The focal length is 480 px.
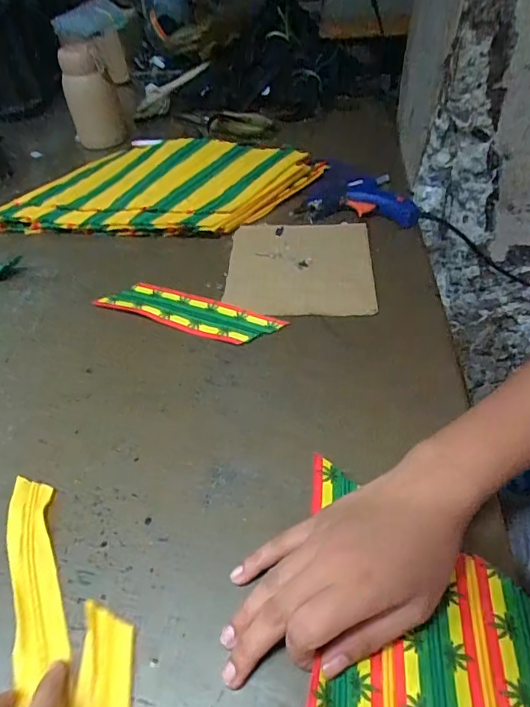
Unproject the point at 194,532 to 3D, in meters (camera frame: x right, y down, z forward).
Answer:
(-0.049, 0.123, 0.329)

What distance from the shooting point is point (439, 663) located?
267mm

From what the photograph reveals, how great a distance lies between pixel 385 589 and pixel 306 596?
0.04 meters

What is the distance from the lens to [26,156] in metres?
0.80

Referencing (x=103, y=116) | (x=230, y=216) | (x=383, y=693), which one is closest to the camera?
(x=383, y=693)

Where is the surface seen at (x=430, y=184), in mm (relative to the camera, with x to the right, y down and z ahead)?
(205, -209, 591)

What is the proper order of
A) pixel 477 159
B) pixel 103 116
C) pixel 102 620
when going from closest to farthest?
1. pixel 102 620
2. pixel 477 159
3. pixel 103 116

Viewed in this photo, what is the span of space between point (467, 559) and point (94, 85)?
76.2cm

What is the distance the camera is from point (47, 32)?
0.82 meters

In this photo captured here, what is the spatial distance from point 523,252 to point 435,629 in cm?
45.3

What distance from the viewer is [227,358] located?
43.9 centimetres

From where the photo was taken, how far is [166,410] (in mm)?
402

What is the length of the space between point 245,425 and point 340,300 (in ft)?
0.57

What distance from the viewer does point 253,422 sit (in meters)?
0.39

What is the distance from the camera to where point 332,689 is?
25.9 cm

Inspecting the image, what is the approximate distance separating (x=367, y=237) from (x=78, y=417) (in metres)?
0.37

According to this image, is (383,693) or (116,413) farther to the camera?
(116,413)

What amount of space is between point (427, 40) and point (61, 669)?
0.66 metres

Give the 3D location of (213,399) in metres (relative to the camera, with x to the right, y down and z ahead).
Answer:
(-0.044, 0.039, 0.409)

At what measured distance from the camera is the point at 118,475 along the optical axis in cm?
36.2

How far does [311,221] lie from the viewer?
0.58 metres

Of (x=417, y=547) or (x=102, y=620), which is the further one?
(x=102, y=620)

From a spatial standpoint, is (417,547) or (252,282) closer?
(417,547)
